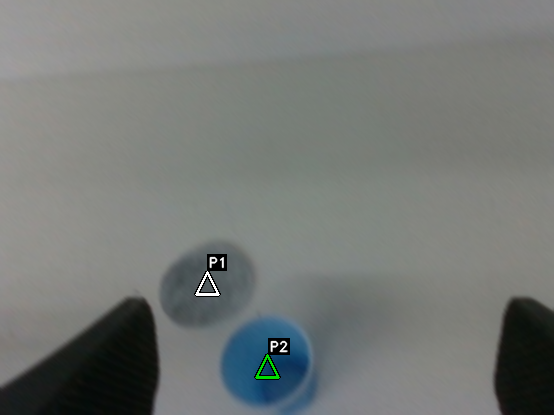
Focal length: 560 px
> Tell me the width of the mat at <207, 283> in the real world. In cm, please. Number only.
9.4
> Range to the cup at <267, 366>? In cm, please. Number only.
46.5
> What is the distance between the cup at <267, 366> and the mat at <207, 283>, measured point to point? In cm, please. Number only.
11.1
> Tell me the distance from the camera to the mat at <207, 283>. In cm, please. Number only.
54.0
